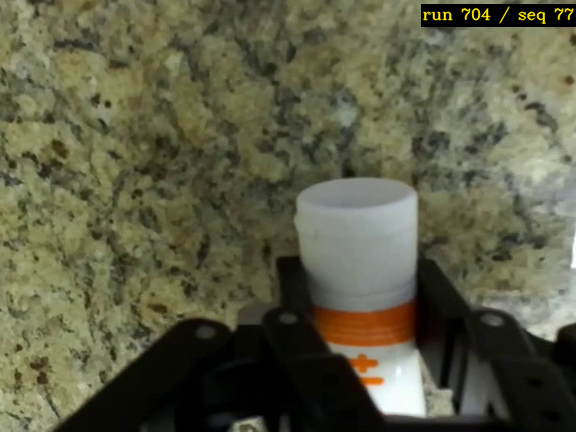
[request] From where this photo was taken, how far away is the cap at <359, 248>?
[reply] 14.7 cm
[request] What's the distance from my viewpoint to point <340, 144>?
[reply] 17.9 cm
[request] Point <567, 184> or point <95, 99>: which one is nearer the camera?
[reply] Point <567, 184>
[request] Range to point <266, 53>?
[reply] 17.8 cm
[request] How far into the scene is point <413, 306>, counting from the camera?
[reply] 15.8 cm
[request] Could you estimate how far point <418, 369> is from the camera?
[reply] 16.3 cm
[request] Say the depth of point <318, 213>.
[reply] 14.9 cm
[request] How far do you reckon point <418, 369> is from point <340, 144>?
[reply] 7.3 cm
